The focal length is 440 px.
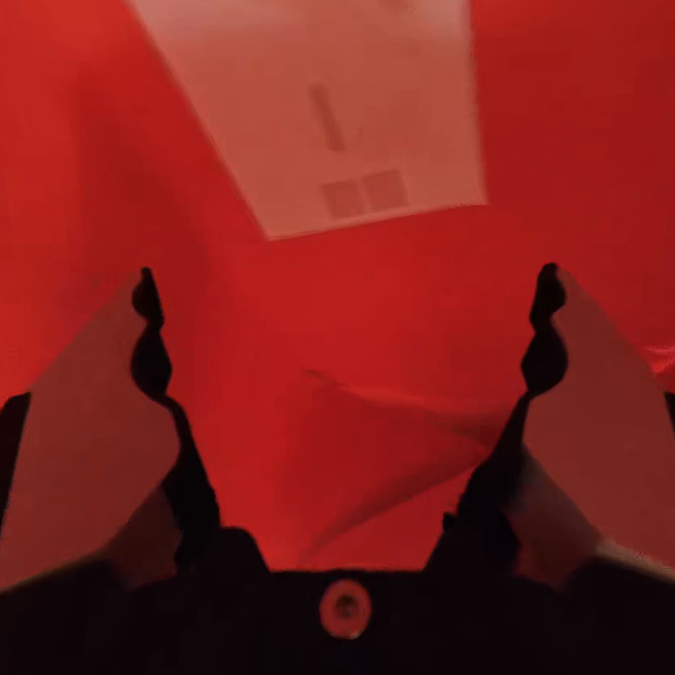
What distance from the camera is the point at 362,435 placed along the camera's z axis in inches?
12.14

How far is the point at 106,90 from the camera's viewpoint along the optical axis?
19.1 cm

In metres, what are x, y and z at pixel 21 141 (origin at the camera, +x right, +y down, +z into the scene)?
(-0.131, -0.083, 0.182)

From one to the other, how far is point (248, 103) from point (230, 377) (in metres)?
0.156

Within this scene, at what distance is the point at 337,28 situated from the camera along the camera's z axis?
0.165 metres

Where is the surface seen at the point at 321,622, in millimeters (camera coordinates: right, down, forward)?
(-2, 31, 52)

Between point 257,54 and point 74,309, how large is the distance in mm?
138

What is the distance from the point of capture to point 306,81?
181 mm

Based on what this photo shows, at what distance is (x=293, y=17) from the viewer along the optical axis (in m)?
0.163

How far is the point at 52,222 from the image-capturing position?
0.197 metres

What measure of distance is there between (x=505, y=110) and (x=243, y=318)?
18.2cm

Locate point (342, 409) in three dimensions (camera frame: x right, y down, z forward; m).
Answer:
(0.005, 0.050, 0.320)

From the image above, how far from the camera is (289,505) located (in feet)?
0.947

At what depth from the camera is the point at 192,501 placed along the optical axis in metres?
0.075

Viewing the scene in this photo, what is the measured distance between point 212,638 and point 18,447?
0.050m

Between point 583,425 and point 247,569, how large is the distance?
59mm

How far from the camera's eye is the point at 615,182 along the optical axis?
0.197 meters
